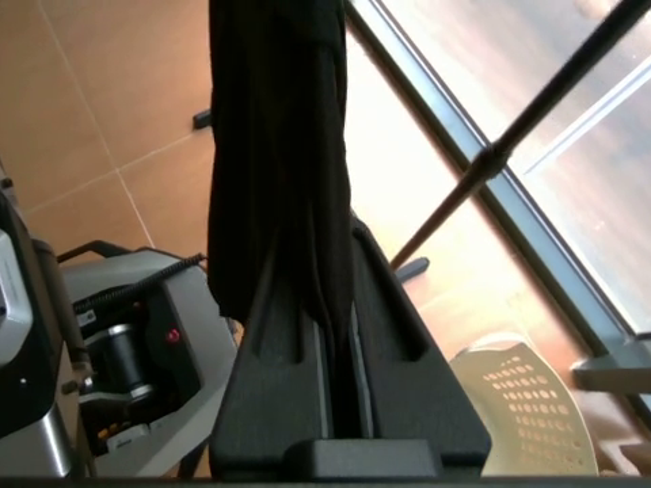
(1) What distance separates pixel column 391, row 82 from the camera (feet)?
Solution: 4.8 ft
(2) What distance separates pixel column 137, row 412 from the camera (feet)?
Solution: 3.1 ft
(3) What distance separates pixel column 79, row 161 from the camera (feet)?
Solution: 4.1 ft
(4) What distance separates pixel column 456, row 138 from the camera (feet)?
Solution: 4.5 ft
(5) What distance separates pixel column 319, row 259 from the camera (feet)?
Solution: 0.3 ft
